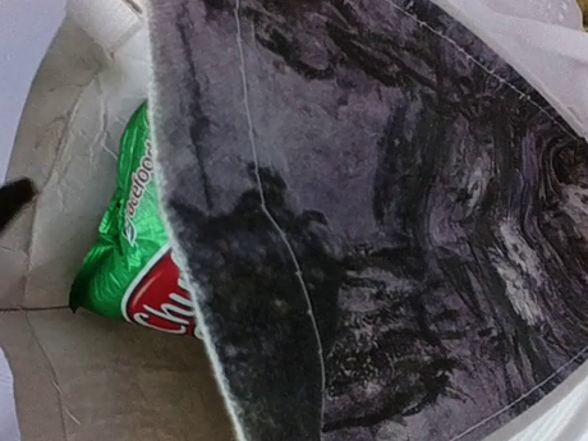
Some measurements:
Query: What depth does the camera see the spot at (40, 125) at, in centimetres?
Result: 19.6 centimetres
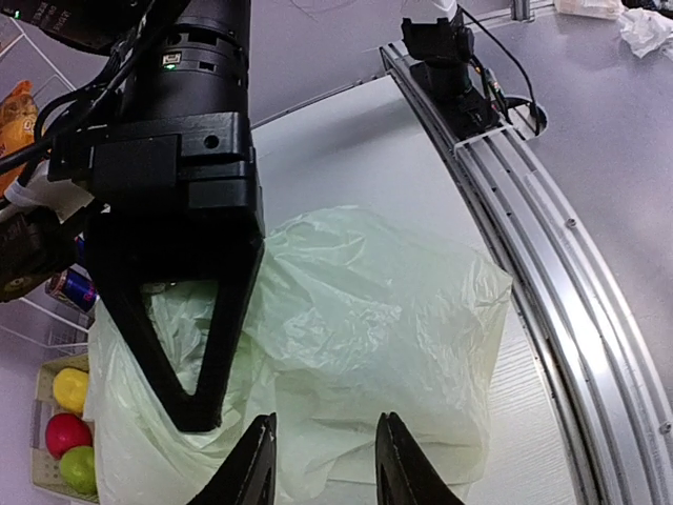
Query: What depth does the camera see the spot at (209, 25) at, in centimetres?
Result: 11.8 centimetres
